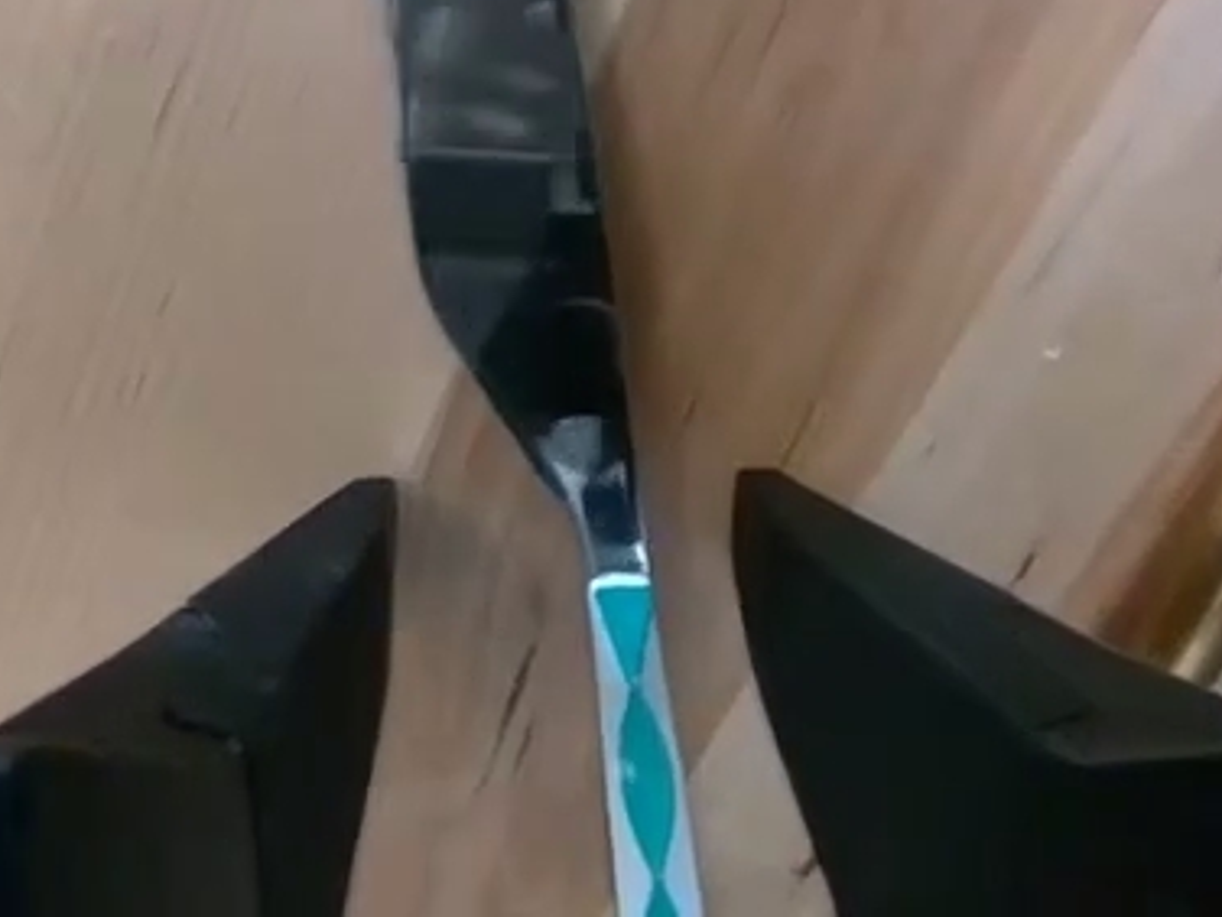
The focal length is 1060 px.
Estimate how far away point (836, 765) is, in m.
0.08
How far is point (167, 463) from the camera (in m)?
0.09
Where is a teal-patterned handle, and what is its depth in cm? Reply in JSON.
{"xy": [628, 723], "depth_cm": 10.1}
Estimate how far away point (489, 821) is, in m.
0.11
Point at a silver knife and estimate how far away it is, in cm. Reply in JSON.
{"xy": [489, 105], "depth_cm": 8.1}
